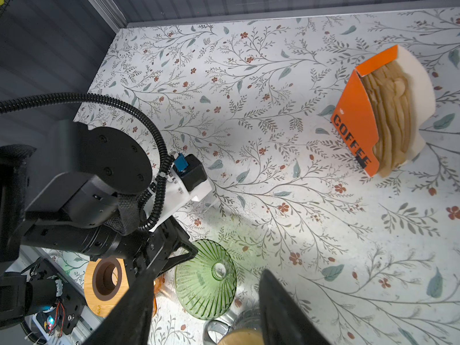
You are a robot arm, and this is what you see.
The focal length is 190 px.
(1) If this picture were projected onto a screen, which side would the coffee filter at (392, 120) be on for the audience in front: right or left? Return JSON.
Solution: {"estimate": "right"}
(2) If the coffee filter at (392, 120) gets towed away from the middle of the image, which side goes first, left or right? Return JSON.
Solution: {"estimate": "right"}
